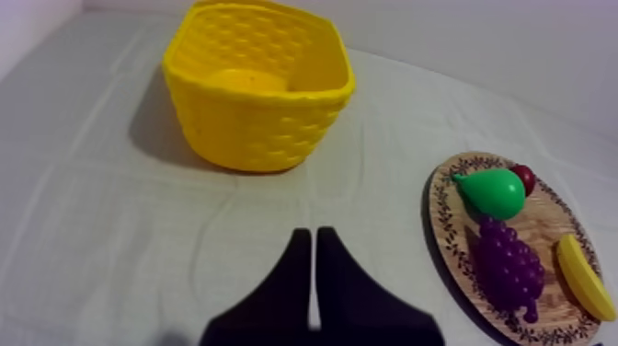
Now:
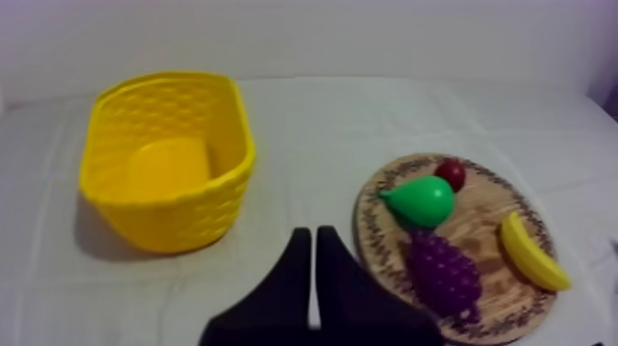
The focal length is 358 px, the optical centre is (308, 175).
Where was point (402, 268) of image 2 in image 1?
[465, 250]
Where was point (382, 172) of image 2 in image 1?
[457, 158]
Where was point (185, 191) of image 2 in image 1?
[280, 93]
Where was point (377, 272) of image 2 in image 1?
[443, 246]
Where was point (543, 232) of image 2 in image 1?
[593, 262]
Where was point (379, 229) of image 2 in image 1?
[448, 208]
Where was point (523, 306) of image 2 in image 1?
[570, 325]
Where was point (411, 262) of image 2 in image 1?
[475, 247]
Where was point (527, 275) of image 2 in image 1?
[577, 296]
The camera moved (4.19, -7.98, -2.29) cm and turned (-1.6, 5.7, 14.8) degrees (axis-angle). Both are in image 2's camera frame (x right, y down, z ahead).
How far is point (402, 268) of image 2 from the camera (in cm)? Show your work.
Same point in image 1: (465, 250)
Lens distortion: too large to triangulate
Depth ≈ 41.1 cm
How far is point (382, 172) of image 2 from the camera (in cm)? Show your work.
Same point in image 1: (457, 158)
Lens distortion: too large to triangulate
Depth ≈ 51.7 cm
